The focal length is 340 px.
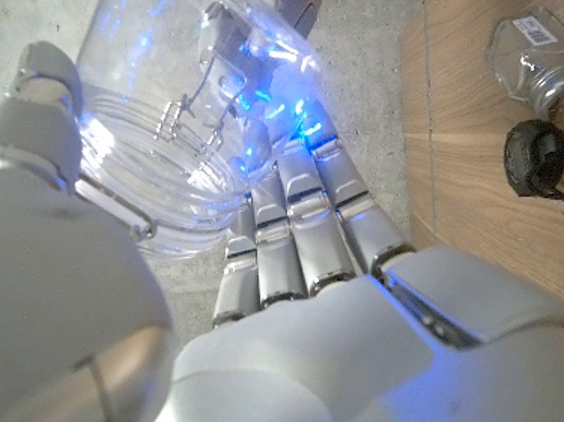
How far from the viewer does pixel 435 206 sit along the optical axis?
0.666m

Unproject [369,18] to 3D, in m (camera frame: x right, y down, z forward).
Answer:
(0.208, -0.426, 0.830)

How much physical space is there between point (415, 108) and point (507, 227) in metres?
0.403

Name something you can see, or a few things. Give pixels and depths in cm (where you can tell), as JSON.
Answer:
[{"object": "small glass bottle", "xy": [540, 56]}, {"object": "strap", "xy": [540, 162], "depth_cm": 28.7}]

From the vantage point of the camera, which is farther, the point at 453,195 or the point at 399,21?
the point at 399,21

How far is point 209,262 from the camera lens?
0.992 m

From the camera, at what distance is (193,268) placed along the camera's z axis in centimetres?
99.9

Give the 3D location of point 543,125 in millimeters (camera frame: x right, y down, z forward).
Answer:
(214, -64, 287)

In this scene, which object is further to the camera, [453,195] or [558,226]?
[453,195]

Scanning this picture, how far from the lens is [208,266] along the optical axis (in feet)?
3.262

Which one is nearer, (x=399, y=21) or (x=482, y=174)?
(x=482, y=174)

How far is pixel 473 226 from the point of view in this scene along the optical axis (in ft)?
1.594

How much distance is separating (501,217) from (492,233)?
36mm

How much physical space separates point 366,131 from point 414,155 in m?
0.149

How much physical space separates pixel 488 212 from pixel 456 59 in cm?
20.8

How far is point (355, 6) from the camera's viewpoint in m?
0.829

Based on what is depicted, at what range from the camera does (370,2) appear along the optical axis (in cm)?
82.4

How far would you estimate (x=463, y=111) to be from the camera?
48.4cm
